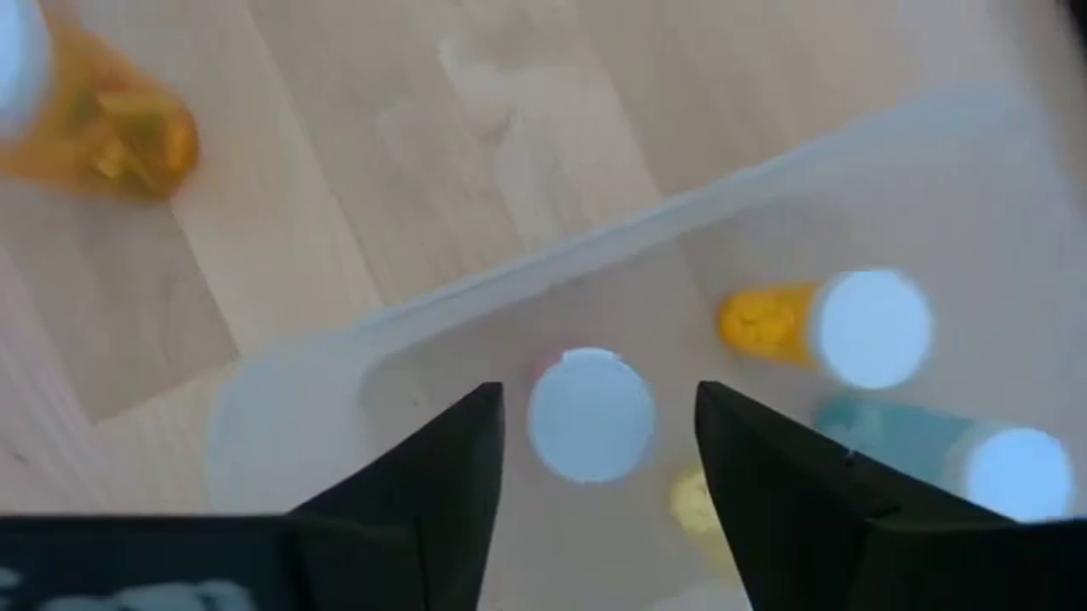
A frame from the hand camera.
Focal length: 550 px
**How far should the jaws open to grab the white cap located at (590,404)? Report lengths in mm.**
I'd put it at 26 mm.

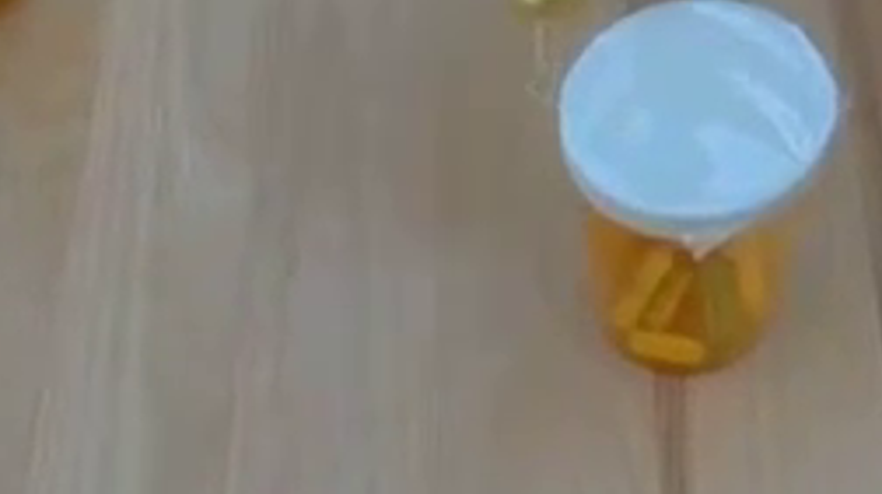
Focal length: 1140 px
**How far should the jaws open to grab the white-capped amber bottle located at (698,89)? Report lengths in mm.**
I'd put it at 38 mm.

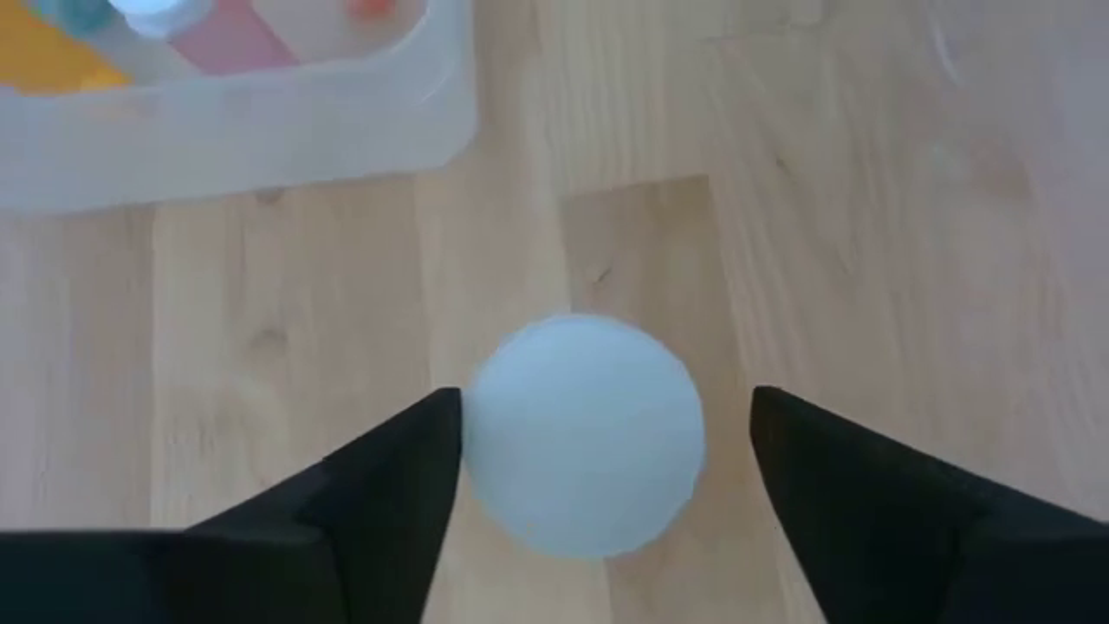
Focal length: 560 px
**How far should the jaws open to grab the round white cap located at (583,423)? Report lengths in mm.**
I'd put it at 43 mm.

